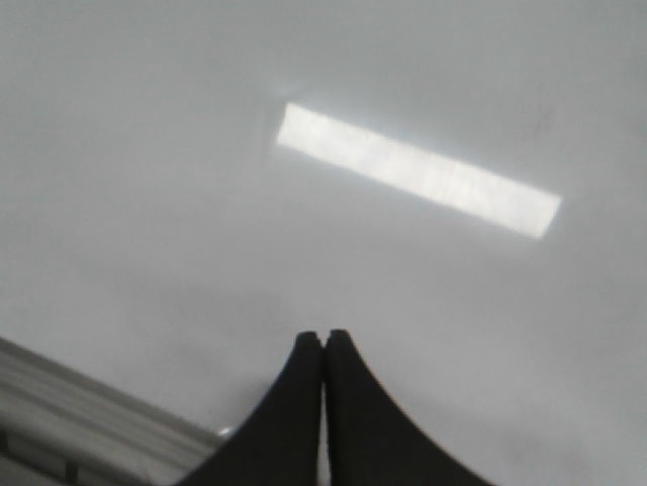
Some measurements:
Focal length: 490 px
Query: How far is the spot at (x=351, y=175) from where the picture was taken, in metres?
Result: 0.190 m
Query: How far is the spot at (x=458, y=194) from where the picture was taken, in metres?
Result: 0.194 m
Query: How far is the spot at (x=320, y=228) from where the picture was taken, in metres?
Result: 0.185 m
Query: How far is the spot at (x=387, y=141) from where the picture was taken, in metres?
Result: 0.194 m
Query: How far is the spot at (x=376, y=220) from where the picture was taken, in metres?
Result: 0.188 m
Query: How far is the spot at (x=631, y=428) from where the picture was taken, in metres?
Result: 0.184 m
